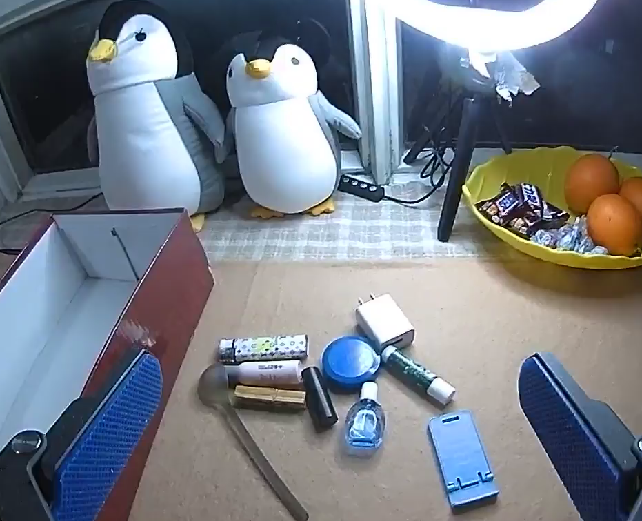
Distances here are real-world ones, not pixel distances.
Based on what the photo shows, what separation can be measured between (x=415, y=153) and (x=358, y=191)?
0.092m

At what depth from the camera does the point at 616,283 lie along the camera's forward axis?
374mm

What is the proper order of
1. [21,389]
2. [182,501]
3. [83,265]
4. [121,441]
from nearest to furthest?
[121,441], [182,501], [21,389], [83,265]

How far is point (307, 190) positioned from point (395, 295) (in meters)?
0.167

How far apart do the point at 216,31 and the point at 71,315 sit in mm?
399

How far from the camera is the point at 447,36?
352 millimetres

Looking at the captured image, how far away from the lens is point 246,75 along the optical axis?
0.424 meters

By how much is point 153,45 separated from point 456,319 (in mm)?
437

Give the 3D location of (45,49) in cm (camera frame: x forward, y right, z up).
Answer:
(51.4, -44.9, 32.6)

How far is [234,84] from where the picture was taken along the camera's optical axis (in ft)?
1.445

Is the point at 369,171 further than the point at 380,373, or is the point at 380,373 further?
the point at 369,171

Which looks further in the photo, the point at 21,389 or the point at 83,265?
the point at 83,265

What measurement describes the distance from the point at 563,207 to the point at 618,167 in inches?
4.05

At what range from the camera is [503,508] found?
0.808 feet

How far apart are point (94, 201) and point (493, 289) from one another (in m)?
0.595

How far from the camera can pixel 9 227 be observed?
601 millimetres

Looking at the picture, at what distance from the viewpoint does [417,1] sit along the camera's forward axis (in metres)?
0.335

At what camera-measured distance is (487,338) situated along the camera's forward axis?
1.177 ft

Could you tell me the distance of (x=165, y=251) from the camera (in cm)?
35.0

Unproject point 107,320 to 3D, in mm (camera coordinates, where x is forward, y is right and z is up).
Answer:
(425, -235, -69)

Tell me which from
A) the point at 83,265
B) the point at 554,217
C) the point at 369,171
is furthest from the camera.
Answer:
the point at 369,171

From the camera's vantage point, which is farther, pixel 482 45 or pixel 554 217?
pixel 554 217

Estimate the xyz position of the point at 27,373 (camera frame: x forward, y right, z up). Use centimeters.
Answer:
(37.1, -31.9, -12.9)
